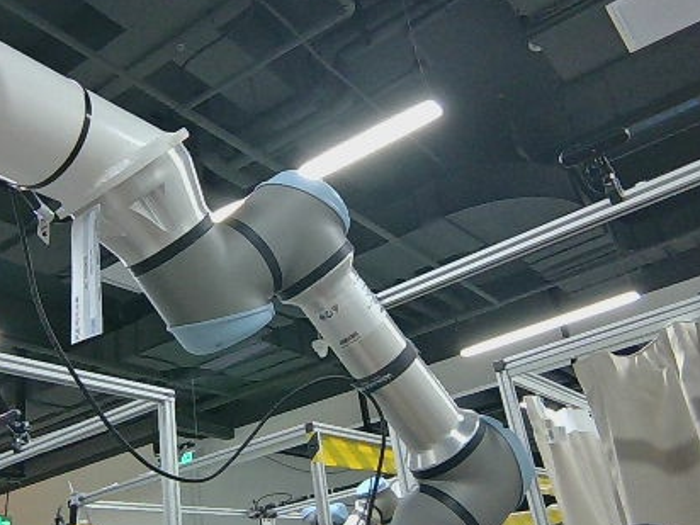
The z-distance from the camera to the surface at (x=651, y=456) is 187 centimeters.
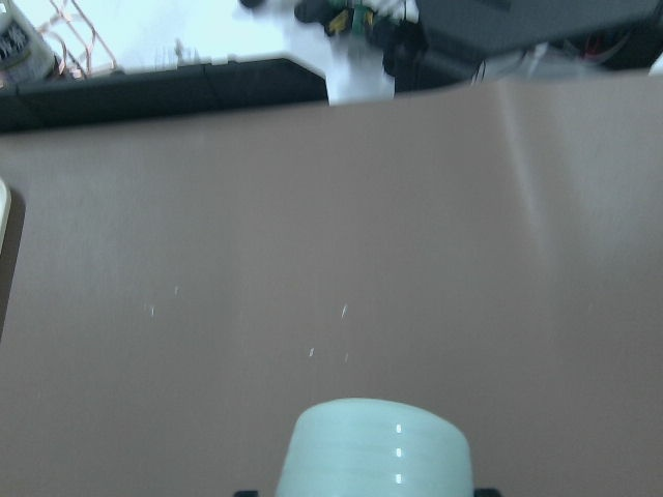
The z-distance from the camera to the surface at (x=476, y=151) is 43 centimeters.
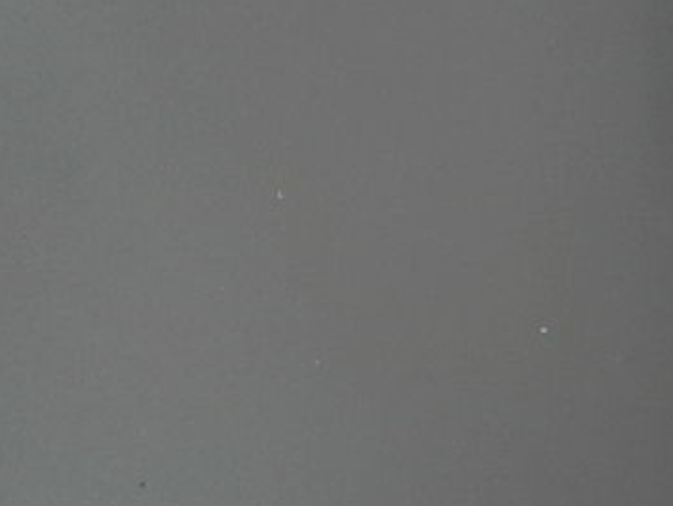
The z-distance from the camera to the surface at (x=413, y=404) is 34 centimeters.
